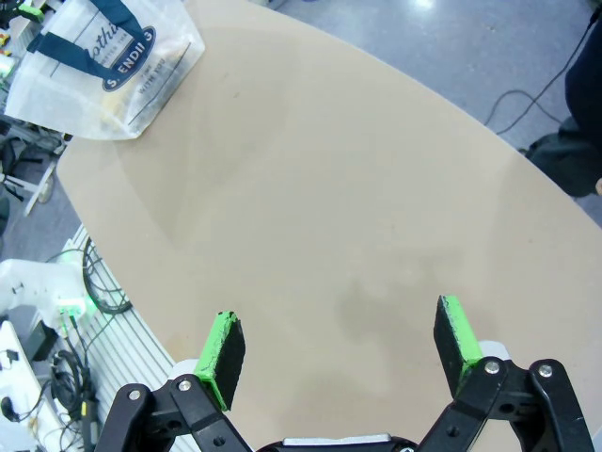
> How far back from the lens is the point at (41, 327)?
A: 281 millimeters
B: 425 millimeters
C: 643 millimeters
C: 643 millimeters
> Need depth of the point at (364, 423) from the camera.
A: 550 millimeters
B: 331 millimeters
B: 331 millimeters
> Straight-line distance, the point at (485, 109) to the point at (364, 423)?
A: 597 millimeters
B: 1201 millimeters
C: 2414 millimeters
B: 1201 millimeters
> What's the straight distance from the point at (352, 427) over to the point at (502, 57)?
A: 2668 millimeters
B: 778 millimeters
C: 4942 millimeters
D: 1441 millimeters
D: 1441 millimeters
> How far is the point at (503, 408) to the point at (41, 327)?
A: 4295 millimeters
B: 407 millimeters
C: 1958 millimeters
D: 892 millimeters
D: 892 millimeters
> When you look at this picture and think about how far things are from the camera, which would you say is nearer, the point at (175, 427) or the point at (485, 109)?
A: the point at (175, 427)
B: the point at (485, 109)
A: the point at (175, 427)
